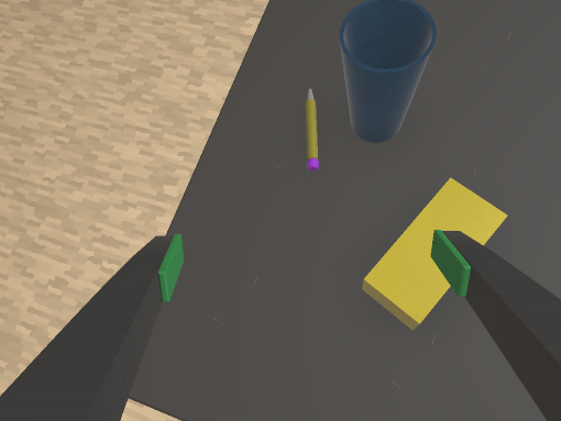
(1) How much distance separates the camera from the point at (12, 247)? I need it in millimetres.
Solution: It's about 1455mm away.
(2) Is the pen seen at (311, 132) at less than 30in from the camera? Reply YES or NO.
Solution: YES.
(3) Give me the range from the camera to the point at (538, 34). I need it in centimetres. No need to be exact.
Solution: 46cm.
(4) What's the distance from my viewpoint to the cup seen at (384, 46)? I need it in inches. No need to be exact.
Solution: It's 15in away.
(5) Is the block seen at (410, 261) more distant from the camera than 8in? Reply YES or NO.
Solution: YES.
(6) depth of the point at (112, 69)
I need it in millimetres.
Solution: It's about 1670mm away.
